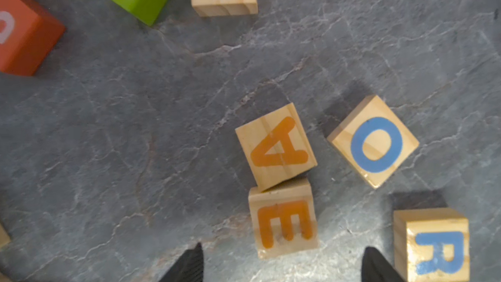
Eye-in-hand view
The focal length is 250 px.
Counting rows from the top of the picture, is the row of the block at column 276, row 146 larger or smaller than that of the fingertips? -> The row number is smaller for the block at column 276, row 146.
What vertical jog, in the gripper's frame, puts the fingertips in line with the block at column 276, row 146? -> Move the gripper 0.026 m up.
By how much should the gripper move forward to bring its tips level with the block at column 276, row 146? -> Still 0.037 m.
